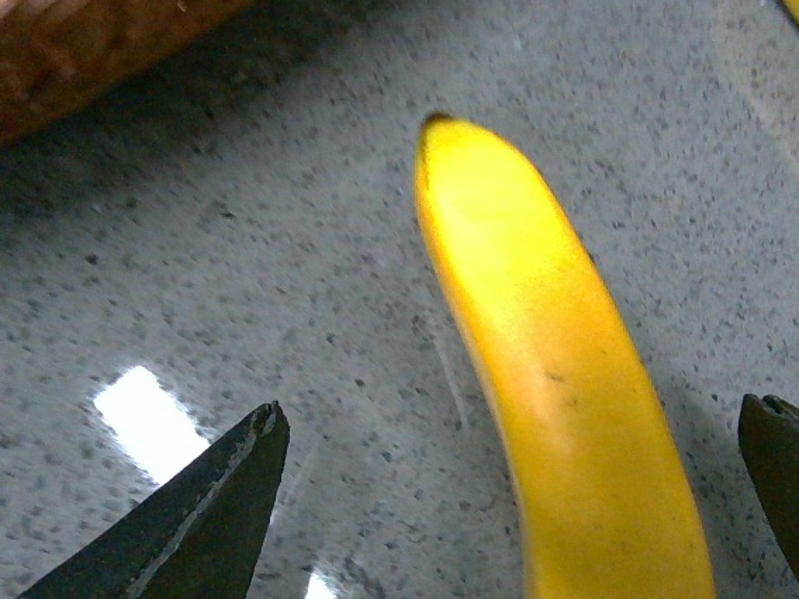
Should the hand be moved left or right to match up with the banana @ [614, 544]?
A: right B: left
A
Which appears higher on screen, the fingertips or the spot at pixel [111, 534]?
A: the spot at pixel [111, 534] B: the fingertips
B
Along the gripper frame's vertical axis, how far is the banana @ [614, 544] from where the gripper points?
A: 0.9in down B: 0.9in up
A
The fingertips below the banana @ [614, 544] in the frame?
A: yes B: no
B
